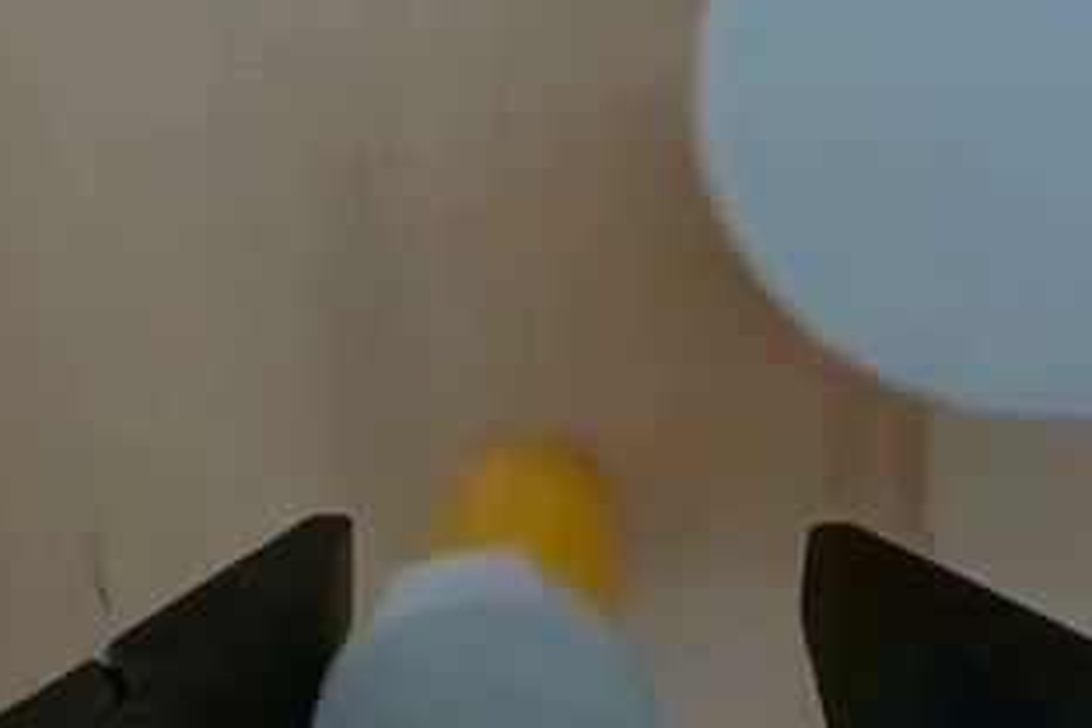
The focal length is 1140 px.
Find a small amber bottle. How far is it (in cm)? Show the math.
Pixel: (488, 712)
Edges: (330, 673), (645, 673)
Apparent span = 645 - 330 = 315 px
Physical span ≈ 2.4 cm
Depth = focal length * physical span / apparent span = 1140 * 2.4 / 315 = 8.7 cm
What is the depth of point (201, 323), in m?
0.15
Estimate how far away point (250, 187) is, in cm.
14.5
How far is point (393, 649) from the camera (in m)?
0.09
